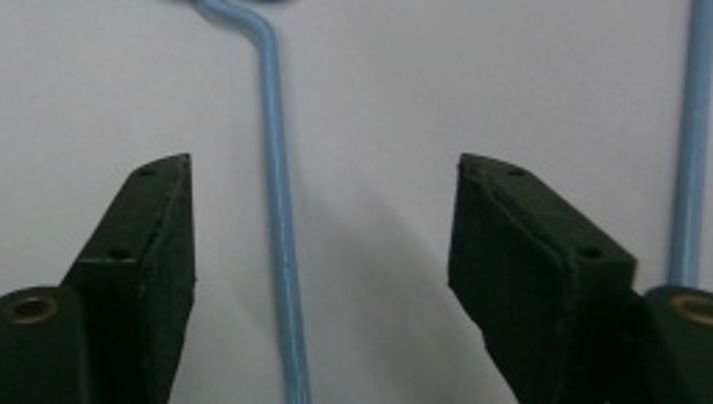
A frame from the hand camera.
1. Estimate the camera's range to point (497, 385). I need it in centimeters. Answer in JSON.
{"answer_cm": 12.0}
2. depth from camera for point (658, 174)
I need it in centimeters. Answer in JSON.
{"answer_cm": 13.9}
3. I'd like the distance from the camera to point (555, 249). I need it in centimeters. Answer in JSON.
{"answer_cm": 7.5}
4. Does the gap between the lens and point (622, 157) exceed 6.8 cm? Answer in JSON.
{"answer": true}
5. What distance is point (594, 37) from the camera at? I need it in centimeters. Answer in JSON.
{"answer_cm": 15.0}
6. What's the range from the camera to point (385, 9)? I need it in centimeters. Answer in JSON.
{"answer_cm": 14.7}
7. What distance separates point (605, 266) from the camera? I need it in centimeters. Answer in JSON.
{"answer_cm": 7.2}
